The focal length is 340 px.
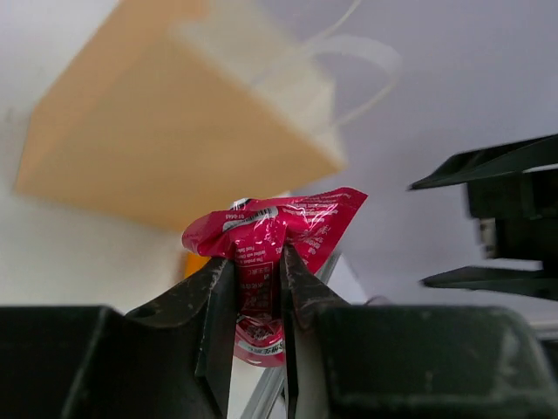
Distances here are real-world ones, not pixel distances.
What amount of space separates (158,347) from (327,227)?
9.9 centimetres

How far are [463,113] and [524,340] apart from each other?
672 mm

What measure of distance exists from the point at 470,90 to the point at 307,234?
1.913 feet

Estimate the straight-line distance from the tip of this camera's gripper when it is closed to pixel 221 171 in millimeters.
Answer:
215

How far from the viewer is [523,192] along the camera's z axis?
0.269 m

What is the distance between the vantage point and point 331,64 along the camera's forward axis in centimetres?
64.3

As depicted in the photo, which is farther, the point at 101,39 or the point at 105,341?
the point at 101,39

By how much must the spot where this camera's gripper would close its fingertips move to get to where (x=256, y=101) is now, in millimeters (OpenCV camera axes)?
(-7, -103, 117)

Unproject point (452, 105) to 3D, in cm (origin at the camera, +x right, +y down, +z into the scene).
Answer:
(31.7, -18.9, 59.8)

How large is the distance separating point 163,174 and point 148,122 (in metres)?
0.080

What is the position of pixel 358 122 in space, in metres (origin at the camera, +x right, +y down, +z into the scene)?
(0.171, -0.179, 0.679)

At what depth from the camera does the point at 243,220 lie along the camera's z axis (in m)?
0.128

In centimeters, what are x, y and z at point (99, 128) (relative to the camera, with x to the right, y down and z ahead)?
(-14.3, -7.0, 28.3)

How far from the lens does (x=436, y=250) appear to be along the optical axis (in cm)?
76.0

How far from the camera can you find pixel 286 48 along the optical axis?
0.387m

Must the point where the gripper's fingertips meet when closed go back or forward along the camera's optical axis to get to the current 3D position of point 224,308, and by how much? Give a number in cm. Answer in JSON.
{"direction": "back", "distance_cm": 3.9}

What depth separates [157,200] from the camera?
401mm

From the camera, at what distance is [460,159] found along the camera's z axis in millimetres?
284

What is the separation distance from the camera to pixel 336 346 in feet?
0.129

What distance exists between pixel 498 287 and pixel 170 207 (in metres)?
0.344

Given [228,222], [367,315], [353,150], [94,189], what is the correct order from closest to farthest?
[367,315]
[228,222]
[94,189]
[353,150]

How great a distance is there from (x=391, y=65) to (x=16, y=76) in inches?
21.93

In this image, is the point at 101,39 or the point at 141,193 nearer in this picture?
the point at 101,39

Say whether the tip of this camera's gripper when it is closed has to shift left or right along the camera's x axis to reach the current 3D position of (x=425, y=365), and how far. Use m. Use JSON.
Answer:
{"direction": "right", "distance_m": 0.019}

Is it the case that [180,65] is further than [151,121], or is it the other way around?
[151,121]

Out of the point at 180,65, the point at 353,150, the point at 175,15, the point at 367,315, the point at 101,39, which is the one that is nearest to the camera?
the point at 367,315

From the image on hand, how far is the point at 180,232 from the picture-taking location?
0.487 m
